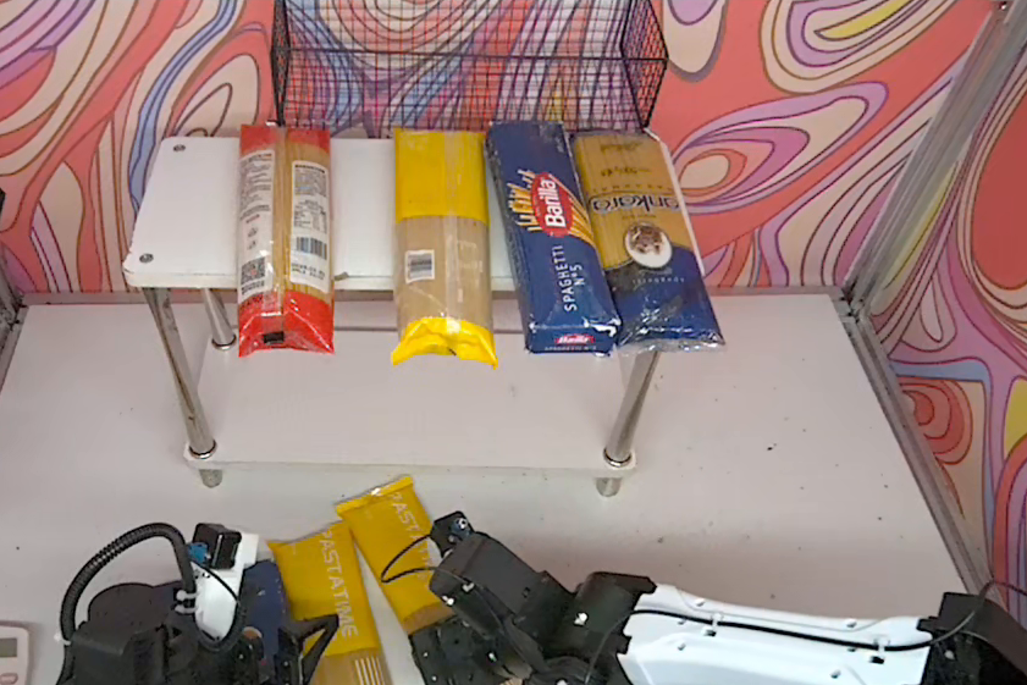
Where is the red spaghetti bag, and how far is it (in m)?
(287, 195), 0.788 m
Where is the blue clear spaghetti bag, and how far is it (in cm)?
(662, 297), 73.0 cm
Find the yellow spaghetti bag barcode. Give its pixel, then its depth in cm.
(443, 177), 81.0 cm
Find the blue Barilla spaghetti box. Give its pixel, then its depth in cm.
(569, 305), 69.2 cm
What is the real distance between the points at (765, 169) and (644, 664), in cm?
79.0
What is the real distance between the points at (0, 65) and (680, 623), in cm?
91.7
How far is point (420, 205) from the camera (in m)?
0.79
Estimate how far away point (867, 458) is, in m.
1.08
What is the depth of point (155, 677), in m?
0.65
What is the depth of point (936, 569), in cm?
97.8
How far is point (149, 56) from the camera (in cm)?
101.4
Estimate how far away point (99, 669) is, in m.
0.62
